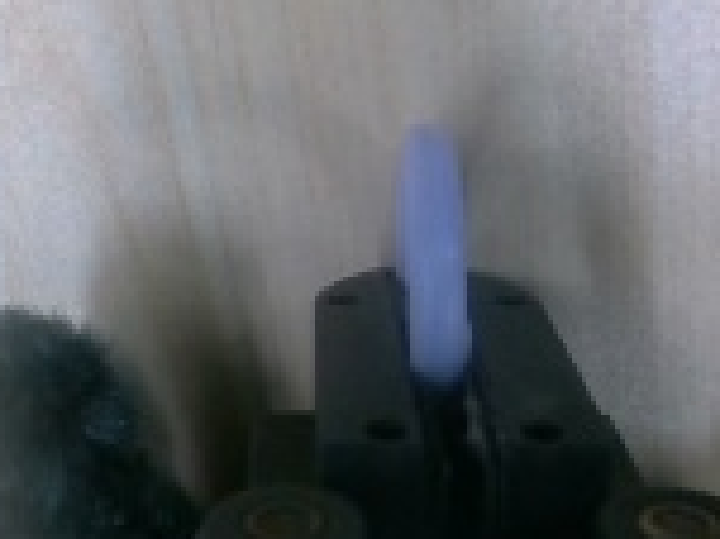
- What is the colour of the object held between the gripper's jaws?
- The object held between the jaws is a bluish purple.
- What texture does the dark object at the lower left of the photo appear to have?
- A fuzzy, fur-like texture
- Is the separation between point [54, 488] and the camera under 200 millimeters?
- yes
- Check which of point [426, 236] and the spot near [35, 31] is farther from the camera.
- Probably the spot near [35, 31].
- Find the distance between point [21, 183] and the camera. (in millimeters)
- 110 millimeters, roughly.
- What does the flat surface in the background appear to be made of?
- Wood or wood-effect laminate
